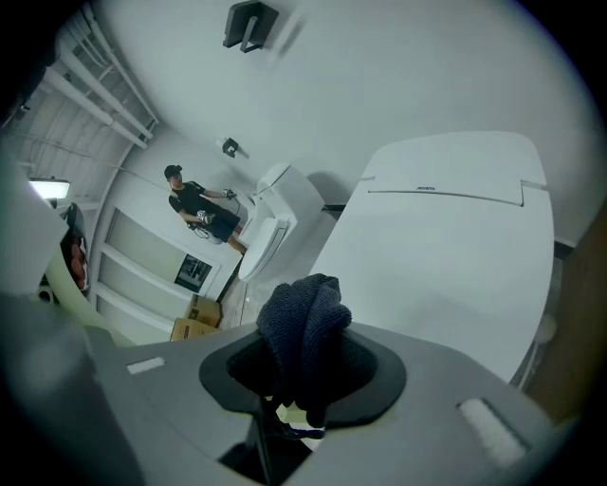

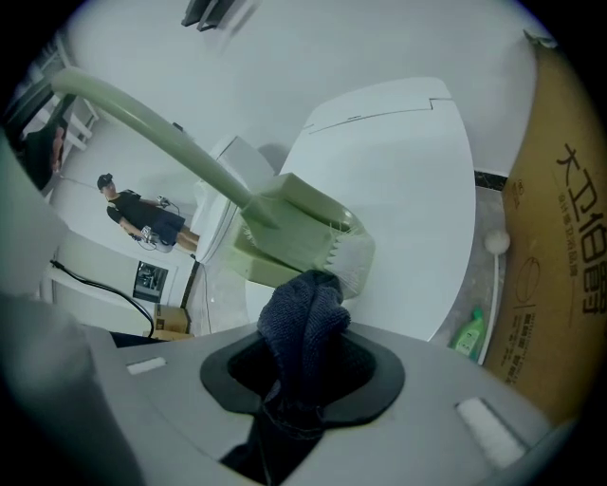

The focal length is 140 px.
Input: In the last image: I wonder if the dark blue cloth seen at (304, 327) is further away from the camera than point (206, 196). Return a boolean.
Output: False
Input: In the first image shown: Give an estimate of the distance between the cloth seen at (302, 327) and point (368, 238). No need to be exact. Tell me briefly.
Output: Straight-line distance, the cloth seen at (302, 327) to point (368, 238): 234 millimetres.
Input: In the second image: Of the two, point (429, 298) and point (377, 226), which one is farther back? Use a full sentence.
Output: Between point (429, 298) and point (377, 226), the one lying at greater depth is point (377, 226).
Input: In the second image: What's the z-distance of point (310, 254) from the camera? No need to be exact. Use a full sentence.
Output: Measured from the camera, point (310, 254) is 129 millimetres away.
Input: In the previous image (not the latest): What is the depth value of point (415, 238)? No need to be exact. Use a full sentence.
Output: Point (415, 238) has a depth from the camera of 192 millimetres.
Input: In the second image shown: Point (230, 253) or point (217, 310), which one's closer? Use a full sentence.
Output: Of point (217, 310) and point (230, 253), the camera is closer to point (230, 253).
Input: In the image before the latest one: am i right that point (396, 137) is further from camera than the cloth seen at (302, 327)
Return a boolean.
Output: True
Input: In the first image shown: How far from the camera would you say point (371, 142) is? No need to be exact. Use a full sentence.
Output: The picture puts point (371, 142) at a depth of 465 millimetres.
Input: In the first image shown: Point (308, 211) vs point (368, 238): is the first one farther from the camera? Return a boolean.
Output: True
